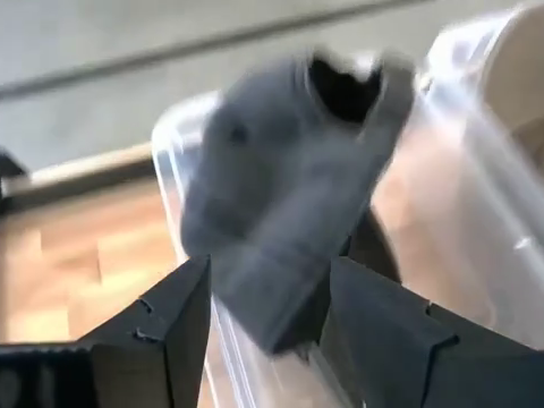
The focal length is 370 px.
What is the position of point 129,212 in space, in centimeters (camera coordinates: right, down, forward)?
(-14.9, 0.9, 37.3)

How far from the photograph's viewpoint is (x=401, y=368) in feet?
0.237

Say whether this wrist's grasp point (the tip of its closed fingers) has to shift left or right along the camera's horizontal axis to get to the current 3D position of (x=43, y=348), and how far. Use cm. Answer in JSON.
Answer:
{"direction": "left", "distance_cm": 2.3}

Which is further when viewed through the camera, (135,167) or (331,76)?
(135,167)

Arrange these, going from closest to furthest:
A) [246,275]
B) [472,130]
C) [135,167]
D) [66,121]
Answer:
[246,275], [472,130], [135,167], [66,121]

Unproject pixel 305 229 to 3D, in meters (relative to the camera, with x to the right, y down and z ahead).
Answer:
(0.015, 0.011, 0.167)

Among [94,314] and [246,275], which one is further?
[94,314]

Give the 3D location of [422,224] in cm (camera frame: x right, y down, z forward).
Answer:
(14.5, 2.1, 37.0)

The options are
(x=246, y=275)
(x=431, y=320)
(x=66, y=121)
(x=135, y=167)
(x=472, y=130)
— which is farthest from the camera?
(x=66, y=121)

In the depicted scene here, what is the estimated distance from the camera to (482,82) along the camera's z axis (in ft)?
0.953

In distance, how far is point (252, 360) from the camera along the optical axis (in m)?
0.321

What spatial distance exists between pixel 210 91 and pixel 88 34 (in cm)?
67.5

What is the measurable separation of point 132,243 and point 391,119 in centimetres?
28.0

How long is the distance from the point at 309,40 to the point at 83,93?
1.009m

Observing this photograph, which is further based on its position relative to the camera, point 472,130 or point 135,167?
point 135,167

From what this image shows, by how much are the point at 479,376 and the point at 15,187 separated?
1.419 ft

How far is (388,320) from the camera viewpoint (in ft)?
0.249

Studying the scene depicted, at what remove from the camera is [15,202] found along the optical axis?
1.180ft

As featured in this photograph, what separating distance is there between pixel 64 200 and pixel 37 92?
1.416 m

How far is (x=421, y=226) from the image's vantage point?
1.212ft

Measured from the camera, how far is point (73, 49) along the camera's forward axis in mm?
1581

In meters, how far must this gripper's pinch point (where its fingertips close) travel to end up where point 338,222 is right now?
0.062

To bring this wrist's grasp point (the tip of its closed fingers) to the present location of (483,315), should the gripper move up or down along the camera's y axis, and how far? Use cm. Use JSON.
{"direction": "down", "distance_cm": 7.9}

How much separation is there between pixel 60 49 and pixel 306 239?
1.857 meters

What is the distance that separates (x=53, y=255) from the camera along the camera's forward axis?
0.349m

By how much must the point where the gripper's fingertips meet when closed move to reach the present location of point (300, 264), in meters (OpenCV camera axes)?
(0.011, 0.007, 0.055)

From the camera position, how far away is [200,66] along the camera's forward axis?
5.135 ft
